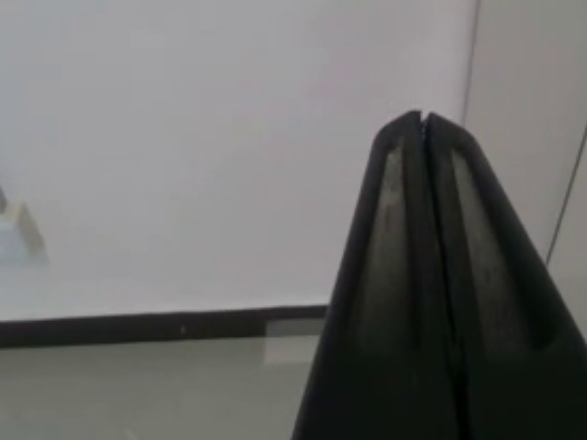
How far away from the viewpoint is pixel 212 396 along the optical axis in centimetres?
100.3

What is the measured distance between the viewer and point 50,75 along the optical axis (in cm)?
70.7

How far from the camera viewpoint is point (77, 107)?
0.737 meters

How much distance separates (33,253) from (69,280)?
0.068 meters

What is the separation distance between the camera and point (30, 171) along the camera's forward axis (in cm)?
80.9

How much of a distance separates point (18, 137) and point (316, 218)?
34.4 centimetres

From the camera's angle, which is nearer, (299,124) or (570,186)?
(570,186)

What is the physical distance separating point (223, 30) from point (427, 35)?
196 millimetres

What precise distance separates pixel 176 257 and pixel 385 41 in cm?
41.3

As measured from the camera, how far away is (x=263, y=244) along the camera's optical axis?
2.964ft

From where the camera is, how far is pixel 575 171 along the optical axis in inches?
15.77

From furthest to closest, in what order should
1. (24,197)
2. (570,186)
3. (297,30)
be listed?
(24,197) → (297,30) → (570,186)

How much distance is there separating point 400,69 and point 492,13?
135 millimetres

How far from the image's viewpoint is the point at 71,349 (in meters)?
1.066

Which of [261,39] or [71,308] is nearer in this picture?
[261,39]

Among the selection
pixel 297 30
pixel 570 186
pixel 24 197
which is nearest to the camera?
pixel 570 186

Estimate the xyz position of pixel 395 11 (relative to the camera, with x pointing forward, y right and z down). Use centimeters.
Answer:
(64.0, 9.6, -19.6)

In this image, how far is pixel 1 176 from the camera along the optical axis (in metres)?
0.815

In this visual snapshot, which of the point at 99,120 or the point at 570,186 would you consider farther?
the point at 99,120

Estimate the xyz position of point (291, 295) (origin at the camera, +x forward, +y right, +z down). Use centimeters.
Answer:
(98.3, -0.1, 10.3)

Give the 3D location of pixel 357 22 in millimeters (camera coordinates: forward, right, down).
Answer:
(649, 61, -187)

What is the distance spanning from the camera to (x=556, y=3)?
0.403 meters

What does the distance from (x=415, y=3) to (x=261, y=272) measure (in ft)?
1.449
